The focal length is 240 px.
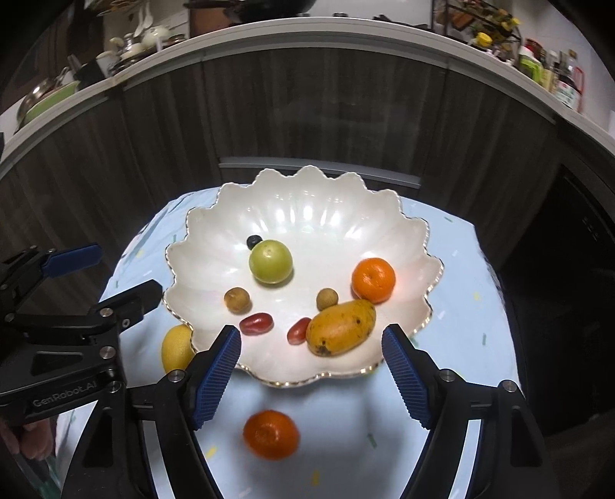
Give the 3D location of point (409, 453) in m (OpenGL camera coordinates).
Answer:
(0.089, -0.170, -0.150)

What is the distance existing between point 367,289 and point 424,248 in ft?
0.26

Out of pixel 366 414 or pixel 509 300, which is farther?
pixel 509 300

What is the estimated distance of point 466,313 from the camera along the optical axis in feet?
0.79

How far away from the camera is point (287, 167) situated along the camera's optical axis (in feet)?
1.98

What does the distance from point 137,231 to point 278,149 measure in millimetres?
652

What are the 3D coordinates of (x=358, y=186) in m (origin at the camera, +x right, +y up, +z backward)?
(0.064, 0.106, -0.305)

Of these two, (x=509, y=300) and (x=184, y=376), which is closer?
(x=184, y=376)

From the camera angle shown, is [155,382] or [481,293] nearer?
[155,382]

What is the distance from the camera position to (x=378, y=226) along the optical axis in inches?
11.53

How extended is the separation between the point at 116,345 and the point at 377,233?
11.30 inches

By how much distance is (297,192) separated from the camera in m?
0.32

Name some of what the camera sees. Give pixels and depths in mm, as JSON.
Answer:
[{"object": "green apple", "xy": [270, 261], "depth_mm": 241}, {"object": "orange", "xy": [270, 434], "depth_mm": 144}, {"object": "light blue cloth", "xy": [461, 299], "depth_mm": 252}, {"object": "yellow citrus", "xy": [176, 347], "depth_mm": 168}, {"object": "mango", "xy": [340, 327], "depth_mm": 191}, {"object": "white scalloped bowl", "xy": [308, 199], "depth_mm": 322}]

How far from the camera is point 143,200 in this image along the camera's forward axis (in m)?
0.75

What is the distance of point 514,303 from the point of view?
21.59 inches

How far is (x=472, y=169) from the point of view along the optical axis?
48.3 centimetres

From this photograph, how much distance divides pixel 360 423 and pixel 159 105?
0.86 meters

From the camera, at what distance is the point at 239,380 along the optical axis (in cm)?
20.1
